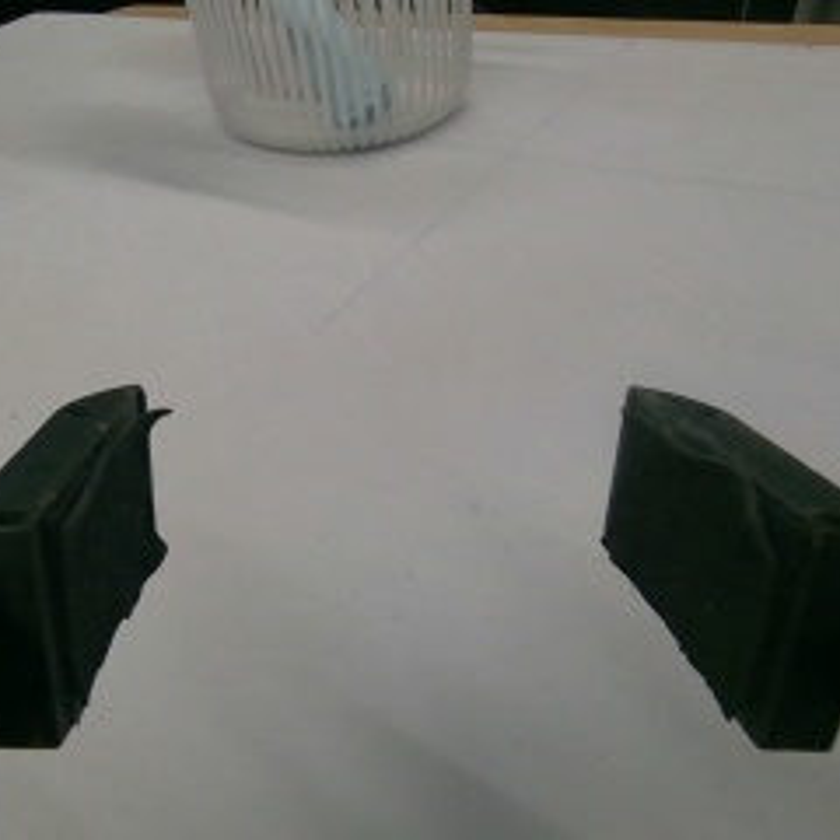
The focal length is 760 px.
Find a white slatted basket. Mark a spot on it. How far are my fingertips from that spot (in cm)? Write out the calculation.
Where the fingertips would meet: pixel (380, 464), depth ~ 11.2 cm
White slatted basket: pixel (334, 75), depth ~ 30.3 cm
Ahead = object depth - fingertip depth = 30.3 - 11.2 = 19.1 cm
Right of the fingertips ~ -0.3 cm
Down from the fingertips ~ -14.4 cm
Straight-line distance = sqrt(ahead**2 + right**2 + down**2) = sqrt(19.1**2 + (-0.3)**2 + (-14.4)**2) = 23.9 cm
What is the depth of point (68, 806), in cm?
13.6
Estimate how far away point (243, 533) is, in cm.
17.8
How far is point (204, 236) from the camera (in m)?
0.29
